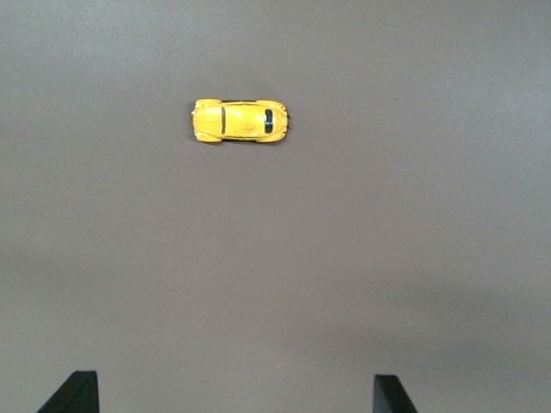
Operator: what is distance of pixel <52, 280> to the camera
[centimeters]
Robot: It's 59 cm away.
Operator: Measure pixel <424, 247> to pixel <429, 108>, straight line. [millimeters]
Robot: Roughly 164 mm.
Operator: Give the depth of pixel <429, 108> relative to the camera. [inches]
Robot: 21 in.
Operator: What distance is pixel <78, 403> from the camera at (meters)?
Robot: The camera is 0.13 m from pixel <78, 403>.
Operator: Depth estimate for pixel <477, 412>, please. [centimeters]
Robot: It's 59 cm away.
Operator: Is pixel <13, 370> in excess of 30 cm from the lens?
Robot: yes
